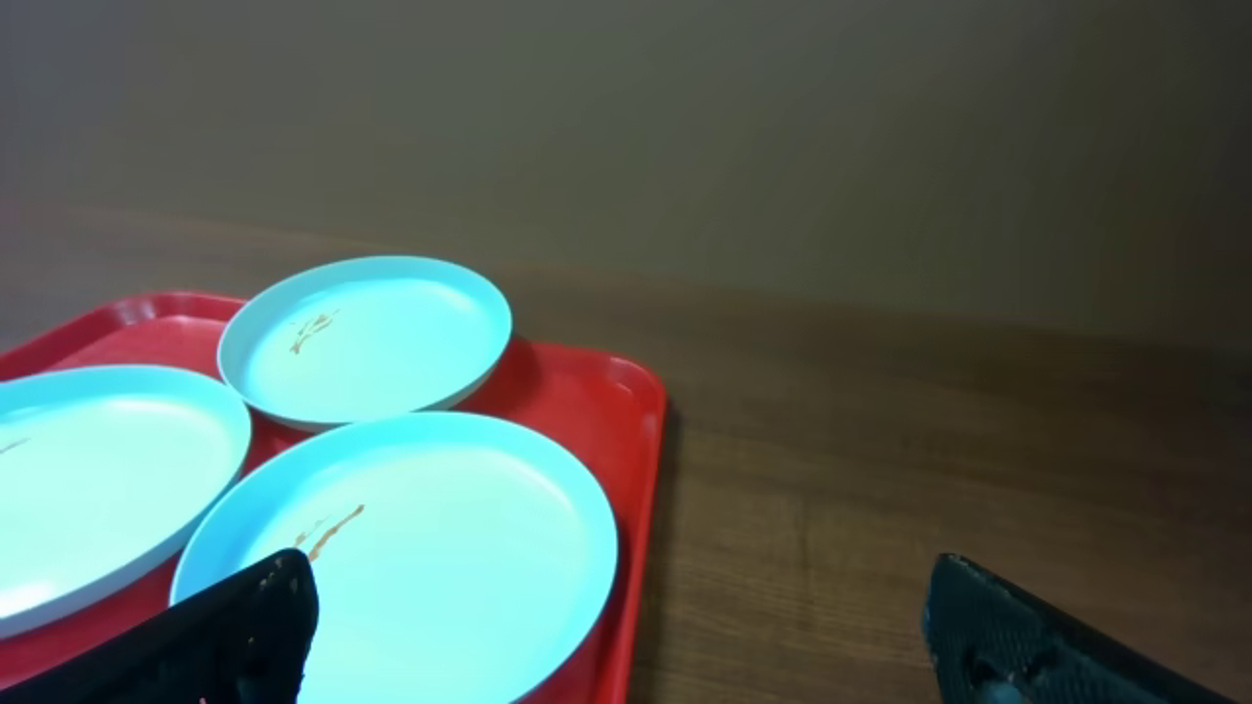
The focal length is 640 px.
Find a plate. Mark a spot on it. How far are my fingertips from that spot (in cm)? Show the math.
Where the fingertips would meet: at (618, 582), depth ≈ 9.5 cm
Plate: at (445, 515), depth ≈ 32.1 cm
Ahead = object depth - fingertip depth = 32.1 - 9.5 = 22.6 cm
Right of the fingertips ≈ -8.8 cm
Down from the fingertips ≈ 4.9 cm
Distance = sqrt(ahead^2 + right^2 + down^2) = sqrt(22.6^2 + (-8.8)^2 + 4.9^2) = 24.7 cm
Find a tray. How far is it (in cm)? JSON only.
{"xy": [572, 392], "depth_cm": 43.1}
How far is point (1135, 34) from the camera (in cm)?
46.4
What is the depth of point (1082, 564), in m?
0.335
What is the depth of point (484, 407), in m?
0.407
